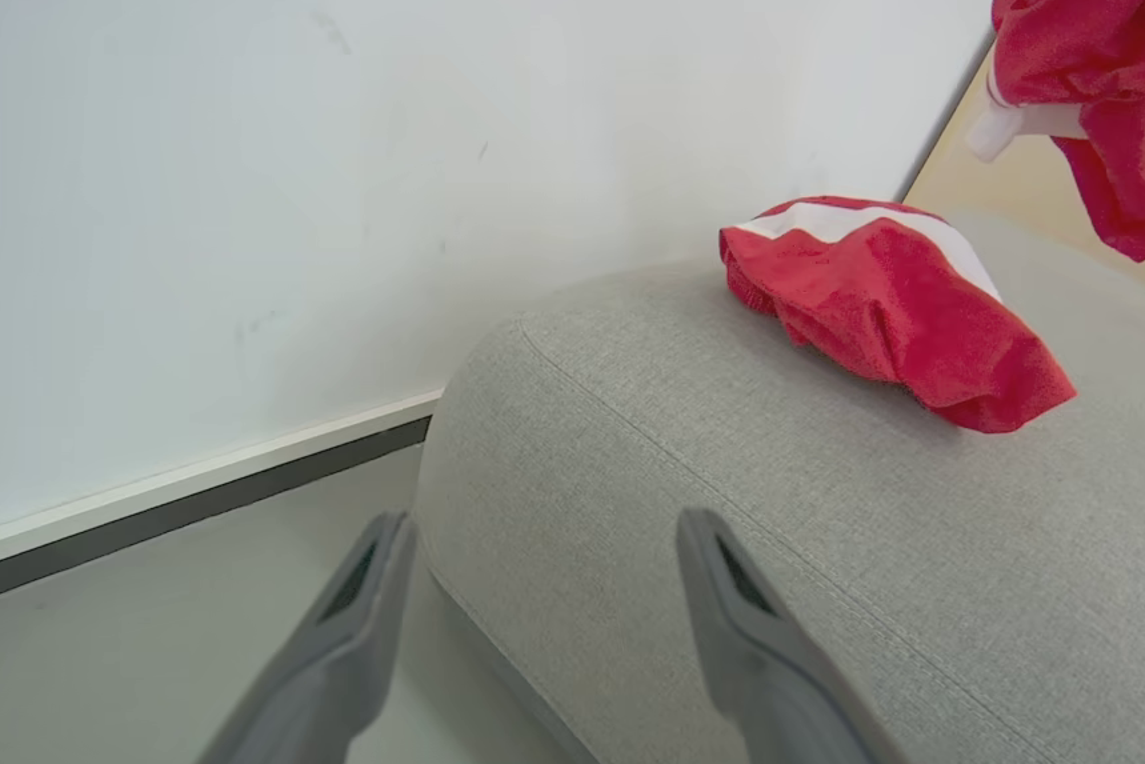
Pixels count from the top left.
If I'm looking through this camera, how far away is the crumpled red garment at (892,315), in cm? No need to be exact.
It's about 37 cm away.
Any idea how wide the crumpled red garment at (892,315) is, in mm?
Roughly 105 mm.
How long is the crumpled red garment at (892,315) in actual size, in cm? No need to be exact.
It's about 23 cm long.
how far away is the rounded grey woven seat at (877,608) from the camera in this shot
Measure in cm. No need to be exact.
Its depth is about 33 cm.
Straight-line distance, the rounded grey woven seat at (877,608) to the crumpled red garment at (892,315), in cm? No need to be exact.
Around 17 cm.
